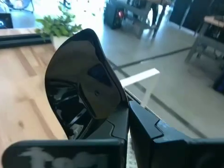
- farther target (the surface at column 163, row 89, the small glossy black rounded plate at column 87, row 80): the surface at column 163, row 89
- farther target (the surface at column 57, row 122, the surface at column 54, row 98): the surface at column 57, row 122
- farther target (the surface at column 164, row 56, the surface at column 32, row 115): the surface at column 164, row 56
